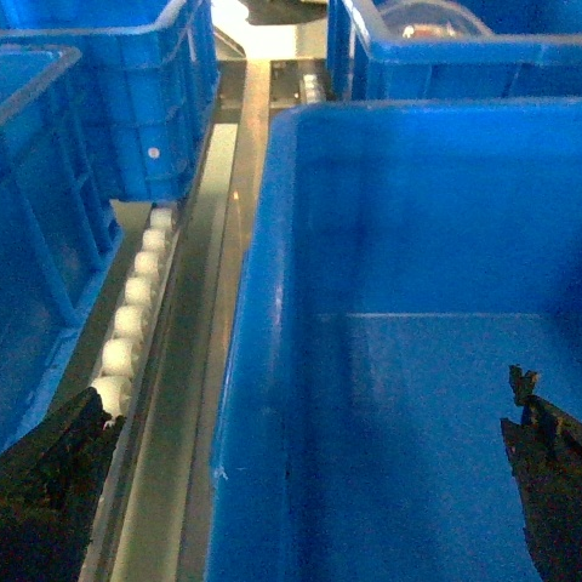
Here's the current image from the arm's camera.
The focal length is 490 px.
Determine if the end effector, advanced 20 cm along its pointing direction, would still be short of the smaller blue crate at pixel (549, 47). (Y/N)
Y.
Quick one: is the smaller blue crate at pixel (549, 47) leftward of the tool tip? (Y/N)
N.
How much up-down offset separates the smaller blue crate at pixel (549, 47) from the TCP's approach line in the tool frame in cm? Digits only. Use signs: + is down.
-4.9
